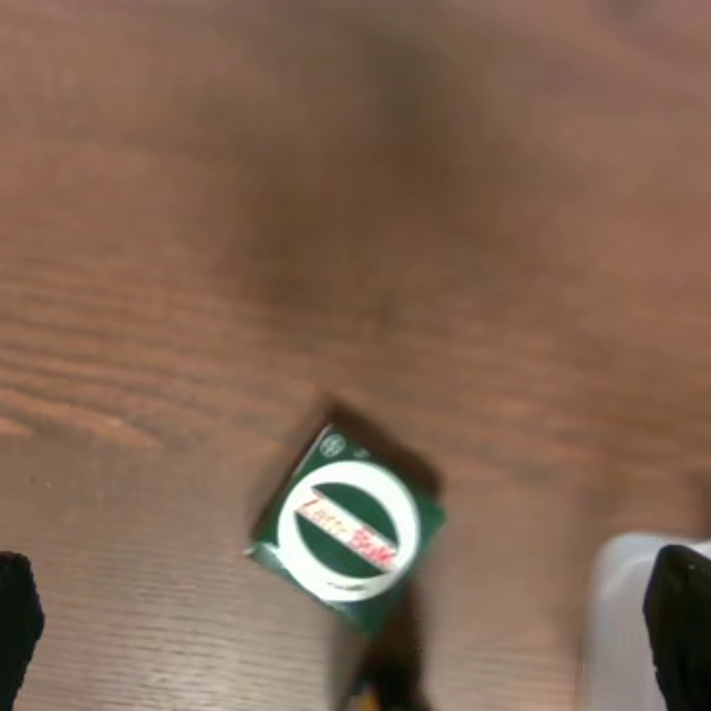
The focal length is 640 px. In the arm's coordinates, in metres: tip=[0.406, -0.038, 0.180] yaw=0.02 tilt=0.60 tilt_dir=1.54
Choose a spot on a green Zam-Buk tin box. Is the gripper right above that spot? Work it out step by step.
Green Zam-Buk tin box: pixel (354, 516)
Where the gripper would land: (307, 499)
Offset right in the picture ≈ 0.019 m
Offset up in the picture ≈ -0.006 m
Picture right, in the arm's axes = (cos(yaw), sin(yaw)) = (cos(0.02), sin(0.02)) = (1.000, 0.020)
Picture up, in the arm's axes = (-sin(yaw), cos(yaw)) = (-0.020, 1.000)
Move = offset right × picture right + offset up × picture up = 0.019 × (1.000, 0.020) + (-0.006) × (-0.020, 1.000) = (0.019, -0.006) m
New position = tip + move = (0.406, -0.038) + (0.019, -0.006) = (0.425, -0.044) m
Length of the move = √(0.019² + (-0.006)²) = 0.01992 m
Lined up (within 0.02 m)? 0.01992 < 0.02, so yes
